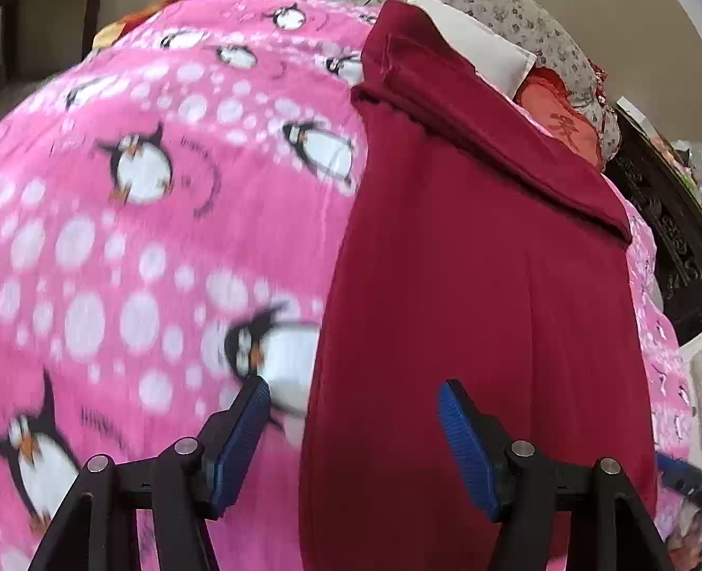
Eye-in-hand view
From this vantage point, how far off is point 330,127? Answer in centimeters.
20.6 cm
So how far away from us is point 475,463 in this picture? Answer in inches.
2.8 in
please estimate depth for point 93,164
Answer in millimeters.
110 mm
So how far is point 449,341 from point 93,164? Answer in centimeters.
19.7 cm
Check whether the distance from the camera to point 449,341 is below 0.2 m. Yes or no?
yes
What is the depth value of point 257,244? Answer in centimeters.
14.1 cm
